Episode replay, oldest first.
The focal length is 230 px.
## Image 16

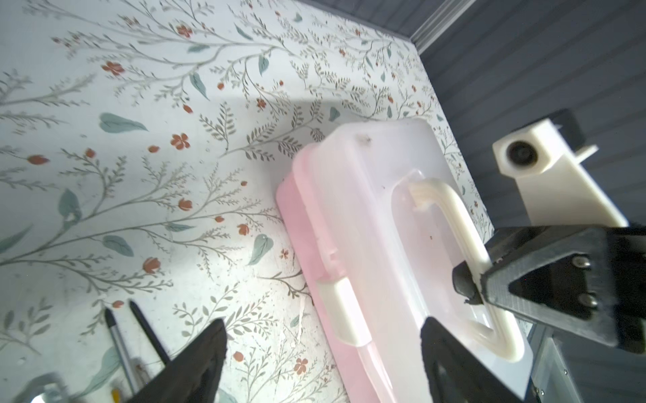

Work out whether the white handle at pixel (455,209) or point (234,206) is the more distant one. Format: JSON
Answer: {"answer": "point (234,206)"}
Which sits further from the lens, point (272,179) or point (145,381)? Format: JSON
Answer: {"answer": "point (272,179)"}
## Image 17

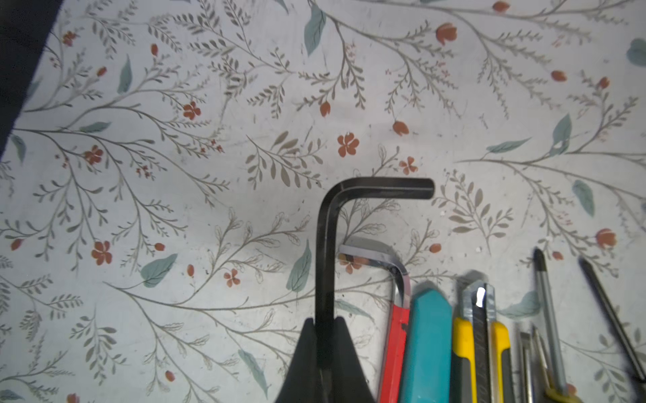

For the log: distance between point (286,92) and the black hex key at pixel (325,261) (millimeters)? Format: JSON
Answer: {"answer_mm": 136}
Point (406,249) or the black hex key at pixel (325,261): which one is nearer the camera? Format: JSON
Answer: {"answer": "black hex key at pixel (325,261)"}
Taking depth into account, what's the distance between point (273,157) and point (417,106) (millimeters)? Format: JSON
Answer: {"answer_mm": 110}
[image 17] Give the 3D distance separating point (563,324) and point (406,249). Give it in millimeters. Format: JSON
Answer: {"answer_mm": 103}
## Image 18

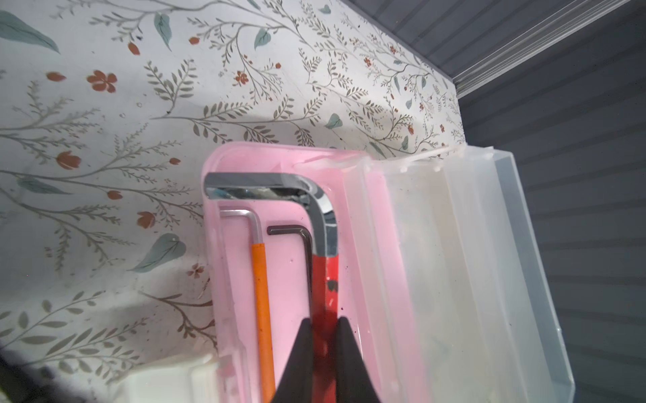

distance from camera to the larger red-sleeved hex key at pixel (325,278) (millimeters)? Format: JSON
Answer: {"answer_mm": 86}
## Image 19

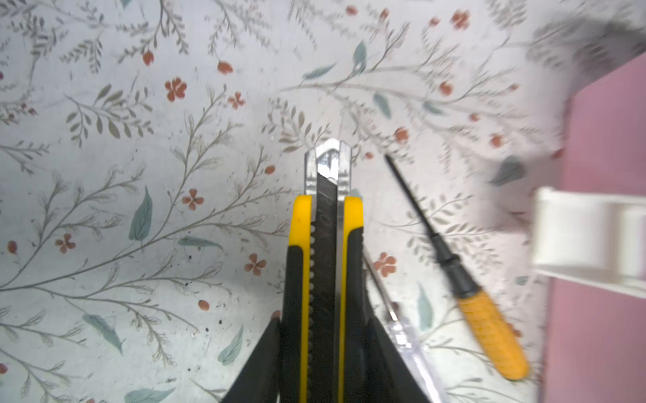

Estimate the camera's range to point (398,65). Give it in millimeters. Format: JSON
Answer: {"answer_mm": 183}
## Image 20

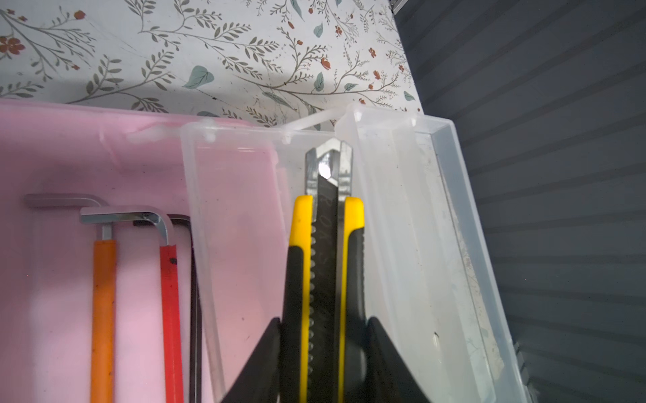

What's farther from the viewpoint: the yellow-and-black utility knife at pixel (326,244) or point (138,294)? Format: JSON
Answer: {"answer": "point (138,294)"}
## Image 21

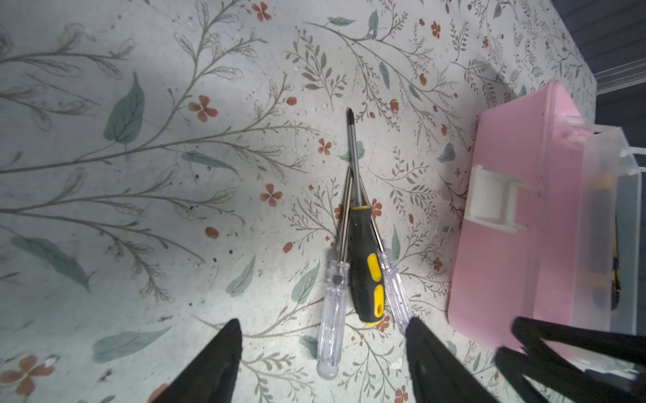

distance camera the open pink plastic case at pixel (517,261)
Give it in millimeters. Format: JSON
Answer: {"answer_mm": 202}
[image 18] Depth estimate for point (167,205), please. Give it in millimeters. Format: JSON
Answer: {"answer_mm": 174}
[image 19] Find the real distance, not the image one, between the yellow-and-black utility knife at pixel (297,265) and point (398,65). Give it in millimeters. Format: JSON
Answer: {"answer_mm": 175}
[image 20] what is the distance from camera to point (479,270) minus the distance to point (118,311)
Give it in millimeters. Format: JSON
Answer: {"answer_mm": 33}
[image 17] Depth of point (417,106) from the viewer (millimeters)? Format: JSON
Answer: {"answer_mm": 164}
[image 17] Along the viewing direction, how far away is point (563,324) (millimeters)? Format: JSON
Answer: {"answer_mm": 142}
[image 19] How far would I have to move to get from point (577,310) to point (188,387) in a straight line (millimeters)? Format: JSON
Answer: {"answer_mm": 263}
